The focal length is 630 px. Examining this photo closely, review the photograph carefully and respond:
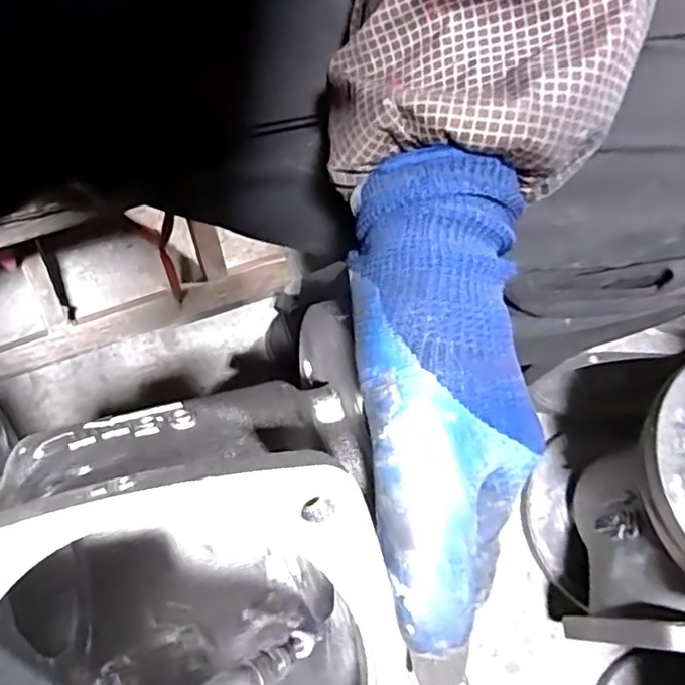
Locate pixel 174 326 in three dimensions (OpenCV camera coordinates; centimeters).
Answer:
(-17.8, -1.6, 63.7)

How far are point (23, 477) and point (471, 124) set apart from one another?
8.20 inches

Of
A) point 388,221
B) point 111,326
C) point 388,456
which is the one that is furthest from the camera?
point 111,326

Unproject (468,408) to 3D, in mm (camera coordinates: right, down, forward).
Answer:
(38, 21, 206)

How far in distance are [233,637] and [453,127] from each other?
0.243 metres

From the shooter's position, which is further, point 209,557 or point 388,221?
point 209,557

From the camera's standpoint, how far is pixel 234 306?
659 millimetres

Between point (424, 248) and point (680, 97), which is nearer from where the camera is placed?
point (424, 248)

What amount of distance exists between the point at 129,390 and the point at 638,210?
18.82 inches

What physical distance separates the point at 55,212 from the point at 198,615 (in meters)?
0.289

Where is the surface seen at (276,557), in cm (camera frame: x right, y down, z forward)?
(-3.7, 11.8, 33.7)

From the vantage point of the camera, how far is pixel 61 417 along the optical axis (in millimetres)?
583

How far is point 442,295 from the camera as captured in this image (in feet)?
0.687

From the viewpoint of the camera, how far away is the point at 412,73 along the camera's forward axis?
9.20 inches

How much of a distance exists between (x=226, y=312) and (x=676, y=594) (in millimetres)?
441

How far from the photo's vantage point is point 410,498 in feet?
0.651

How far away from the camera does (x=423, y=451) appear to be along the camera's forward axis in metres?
0.200

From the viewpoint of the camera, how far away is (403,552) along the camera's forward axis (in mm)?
197

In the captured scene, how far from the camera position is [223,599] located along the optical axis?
31.4 centimetres

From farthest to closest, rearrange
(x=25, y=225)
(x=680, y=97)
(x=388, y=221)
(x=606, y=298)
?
(x=25, y=225)
(x=606, y=298)
(x=680, y=97)
(x=388, y=221)

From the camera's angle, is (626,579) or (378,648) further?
(626,579)

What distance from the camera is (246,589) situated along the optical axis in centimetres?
31.9

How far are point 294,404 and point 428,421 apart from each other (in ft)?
0.271
